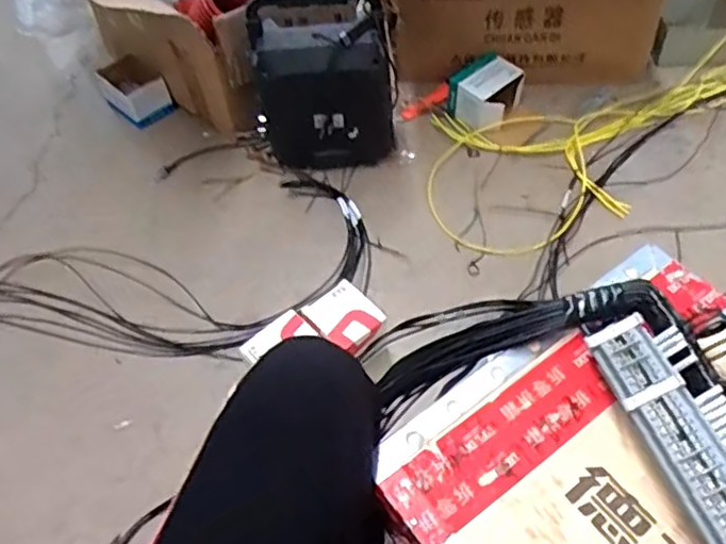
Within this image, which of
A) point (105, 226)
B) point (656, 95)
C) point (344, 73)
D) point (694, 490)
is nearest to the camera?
point (694, 490)

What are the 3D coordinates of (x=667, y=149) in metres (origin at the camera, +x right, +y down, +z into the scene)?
(0.600, -0.241, 1.284)

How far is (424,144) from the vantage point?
1311 mm

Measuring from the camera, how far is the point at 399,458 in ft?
1.661

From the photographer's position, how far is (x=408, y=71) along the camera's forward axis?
1.414m

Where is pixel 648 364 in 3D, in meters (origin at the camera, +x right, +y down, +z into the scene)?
(0.205, 0.066, 0.476)

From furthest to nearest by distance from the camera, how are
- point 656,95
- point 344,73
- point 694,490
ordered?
point 656,95, point 344,73, point 694,490

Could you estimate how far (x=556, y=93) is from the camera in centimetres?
135.6

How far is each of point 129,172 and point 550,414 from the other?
1042 millimetres

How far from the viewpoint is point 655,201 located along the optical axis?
1198 millimetres

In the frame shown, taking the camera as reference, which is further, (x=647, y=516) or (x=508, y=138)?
(x=508, y=138)

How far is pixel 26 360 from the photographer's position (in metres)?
1.051

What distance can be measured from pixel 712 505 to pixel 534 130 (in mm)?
994

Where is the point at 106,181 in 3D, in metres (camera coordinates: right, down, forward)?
(-0.482, -0.172, 1.303)

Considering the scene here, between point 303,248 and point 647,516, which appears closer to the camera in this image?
point 647,516

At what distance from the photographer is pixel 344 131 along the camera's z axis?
1.207 meters

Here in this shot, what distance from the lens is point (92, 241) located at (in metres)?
1.205

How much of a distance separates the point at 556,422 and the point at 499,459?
5.3 cm

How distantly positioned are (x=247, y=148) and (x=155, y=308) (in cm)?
37.3

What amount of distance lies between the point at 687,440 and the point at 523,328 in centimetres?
14.9

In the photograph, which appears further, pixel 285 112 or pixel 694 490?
pixel 285 112

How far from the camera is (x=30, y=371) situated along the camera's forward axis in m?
1.042

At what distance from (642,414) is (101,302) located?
0.884 m
